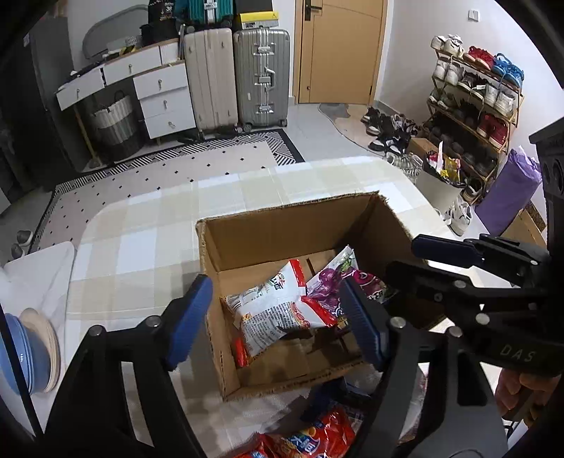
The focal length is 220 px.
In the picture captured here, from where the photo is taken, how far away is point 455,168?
89.2 cm

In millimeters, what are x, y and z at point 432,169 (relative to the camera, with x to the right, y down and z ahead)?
(869, -300, 966)

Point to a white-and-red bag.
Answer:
(275,310)

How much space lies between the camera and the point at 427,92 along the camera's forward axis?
1710 mm

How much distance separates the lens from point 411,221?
33.4cm

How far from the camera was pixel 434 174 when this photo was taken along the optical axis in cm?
96.4

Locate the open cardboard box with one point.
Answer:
(282, 226)

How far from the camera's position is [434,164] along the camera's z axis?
962 mm

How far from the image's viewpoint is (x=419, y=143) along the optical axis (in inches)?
56.51

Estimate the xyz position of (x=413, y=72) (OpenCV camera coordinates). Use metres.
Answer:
(1.676, -1.860, 1.792)

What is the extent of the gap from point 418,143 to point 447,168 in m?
0.63

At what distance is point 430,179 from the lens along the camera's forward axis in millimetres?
1012

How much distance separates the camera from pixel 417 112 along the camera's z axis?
1.98 meters
